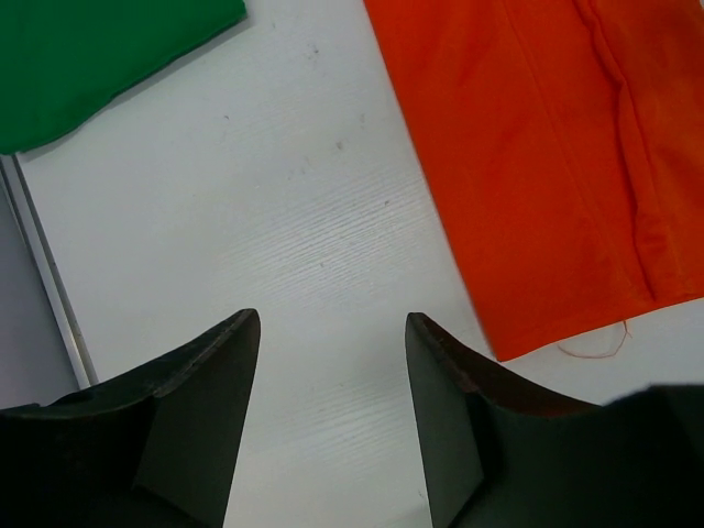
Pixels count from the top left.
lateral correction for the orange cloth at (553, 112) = Right.
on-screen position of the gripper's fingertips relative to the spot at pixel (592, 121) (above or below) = Below.
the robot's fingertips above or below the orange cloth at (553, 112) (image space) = Below.
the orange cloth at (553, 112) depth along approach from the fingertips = 9.2 inches.
